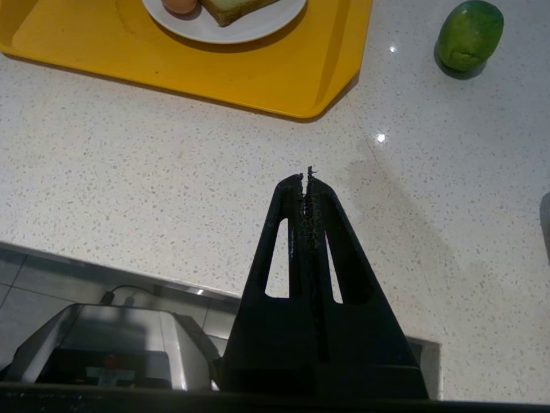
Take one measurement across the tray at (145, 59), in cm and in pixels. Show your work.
Actual size ≈ 36.3 cm
Edge pixels: (26, 59), (361, 59)
Size in the image = 361 − 26 = 335 px
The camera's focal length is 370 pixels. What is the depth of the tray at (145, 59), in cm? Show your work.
Distance from the camera = focal length × actual size / size in the image = 370 × 36.3 / 335 = 40.1 cm
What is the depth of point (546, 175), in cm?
37.8
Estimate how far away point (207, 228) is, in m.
0.340
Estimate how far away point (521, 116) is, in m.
0.404
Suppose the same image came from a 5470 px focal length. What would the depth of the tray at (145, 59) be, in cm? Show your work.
Distance from the camera = focal length × actual size / size in the image = 5470 × 36.3 / 335 = 592.7 cm
